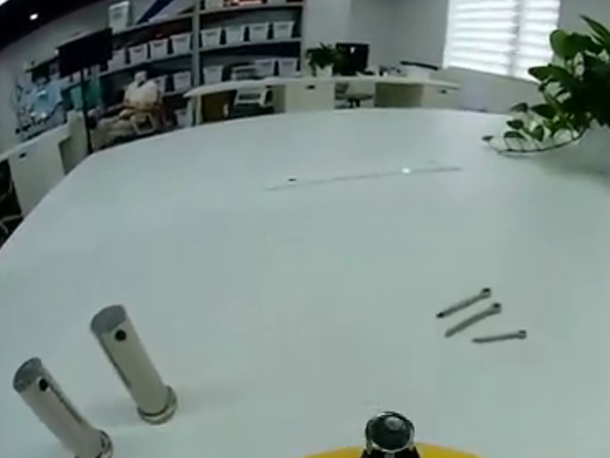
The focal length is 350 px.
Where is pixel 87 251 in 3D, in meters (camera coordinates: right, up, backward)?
(-0.250, -0.012, -0.343)

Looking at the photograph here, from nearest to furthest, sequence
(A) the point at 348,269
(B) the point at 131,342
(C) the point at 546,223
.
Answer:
(B) the point at 131,342
(A) the point at 348,269
(C) the point at 546,223

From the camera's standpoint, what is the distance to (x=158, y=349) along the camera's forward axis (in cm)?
20.7

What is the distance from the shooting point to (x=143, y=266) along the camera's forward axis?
0.984 ft

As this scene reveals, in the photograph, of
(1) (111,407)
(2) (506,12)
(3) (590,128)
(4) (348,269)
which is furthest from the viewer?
(2) (506,12)

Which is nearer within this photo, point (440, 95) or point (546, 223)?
point (546, 223)

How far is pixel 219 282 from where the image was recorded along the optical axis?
0.876ft

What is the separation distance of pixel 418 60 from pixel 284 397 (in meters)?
4.88

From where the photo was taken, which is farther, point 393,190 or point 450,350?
point 393,190

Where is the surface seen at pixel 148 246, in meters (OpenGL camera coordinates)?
(-0.161, -0.011, -0.333)

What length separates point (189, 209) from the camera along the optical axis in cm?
40.0

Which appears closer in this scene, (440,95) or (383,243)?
(383,243)

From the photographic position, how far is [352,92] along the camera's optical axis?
4.33 meters

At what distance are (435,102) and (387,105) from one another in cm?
76.2

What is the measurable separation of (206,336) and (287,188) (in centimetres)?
25.1

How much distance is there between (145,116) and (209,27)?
63.00 inches

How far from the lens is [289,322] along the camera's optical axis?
0.22m

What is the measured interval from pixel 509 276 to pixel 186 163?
1.744ft

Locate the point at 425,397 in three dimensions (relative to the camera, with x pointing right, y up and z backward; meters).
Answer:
(0.061, -0.087, -0.159)

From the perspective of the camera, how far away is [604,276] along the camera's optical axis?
9.35 inches

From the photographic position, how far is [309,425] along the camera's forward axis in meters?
0.15

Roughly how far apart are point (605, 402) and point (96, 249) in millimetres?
467

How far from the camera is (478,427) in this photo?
0.14m
